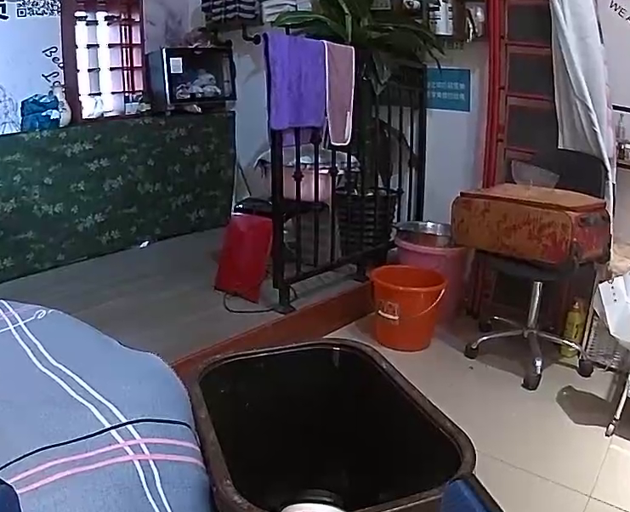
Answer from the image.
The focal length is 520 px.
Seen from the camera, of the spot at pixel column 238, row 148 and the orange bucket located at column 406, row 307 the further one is the spot at pixel column 238, row 148.
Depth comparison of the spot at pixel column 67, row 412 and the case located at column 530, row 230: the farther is the case located at column 530, row 230.
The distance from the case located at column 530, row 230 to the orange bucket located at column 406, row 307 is 0.54 meters.
